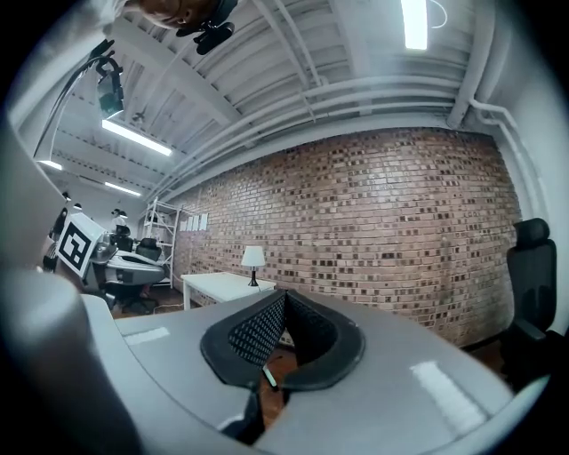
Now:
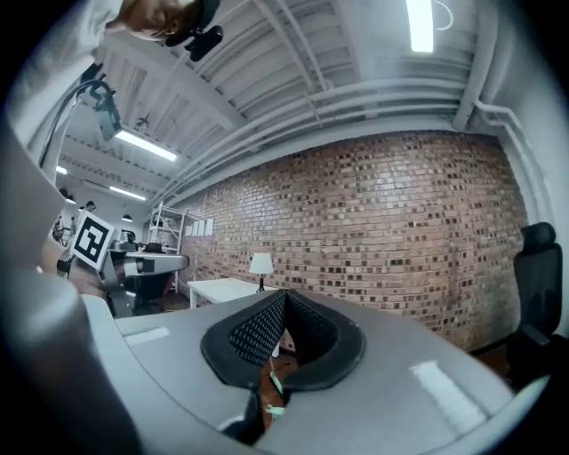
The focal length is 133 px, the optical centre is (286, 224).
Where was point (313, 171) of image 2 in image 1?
[306, 165]
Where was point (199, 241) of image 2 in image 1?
[193, 236]
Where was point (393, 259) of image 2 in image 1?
[384, 252]
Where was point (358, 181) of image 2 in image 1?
[350, 176]
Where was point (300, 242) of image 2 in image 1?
[293, 235]
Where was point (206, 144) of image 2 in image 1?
[201, 139]
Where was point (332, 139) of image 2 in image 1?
[326, 135]
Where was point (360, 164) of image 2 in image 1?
[353, 160]
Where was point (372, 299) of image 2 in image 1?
[364, 292]
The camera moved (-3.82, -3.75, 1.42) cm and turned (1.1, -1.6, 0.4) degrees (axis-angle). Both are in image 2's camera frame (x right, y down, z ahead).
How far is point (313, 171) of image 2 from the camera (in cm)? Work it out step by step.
Match in image 1: (306, 165)
Lens distortion: small
Corrected for the turn = (306, 165) rotated by (-1.1, 1.6, -0.4) degrees = (309, 168)
Disparity in x = 309 - 313 = -4 px, too small to triangulate
Depth ~ 142.6 cm
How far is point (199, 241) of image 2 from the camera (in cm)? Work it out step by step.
Match in image 1: (193, 236)
Lens distortion: too large to triangulate
Depth ~ 223.5 cm
